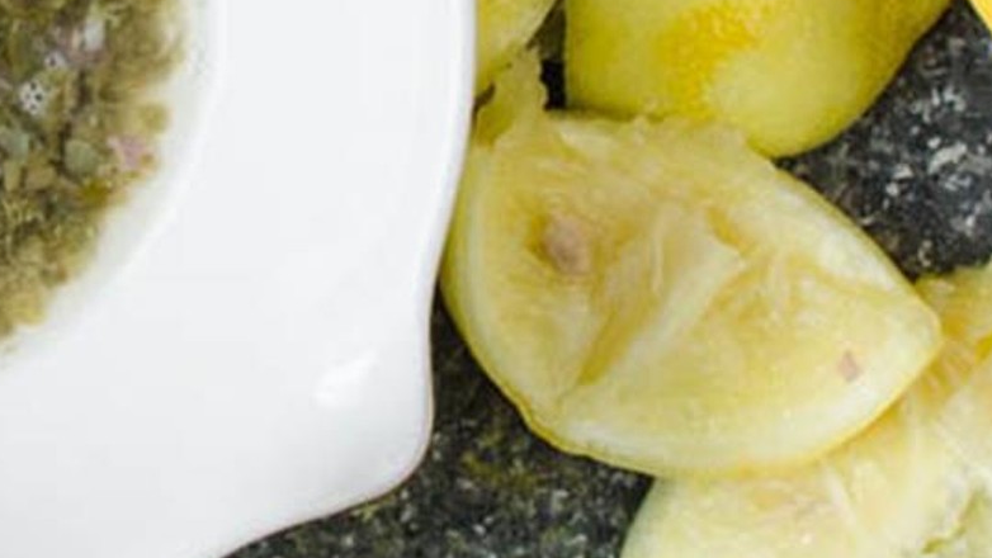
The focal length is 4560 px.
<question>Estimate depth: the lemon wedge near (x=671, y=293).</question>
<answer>It's 61.8 cm away.</answer>
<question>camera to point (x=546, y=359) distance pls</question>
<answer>Roughly 61.6 cm from the viewpoint.</answer>
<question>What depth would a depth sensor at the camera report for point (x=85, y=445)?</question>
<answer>Point (x=85, y=445) sits about 61.9 cm away.</answer>
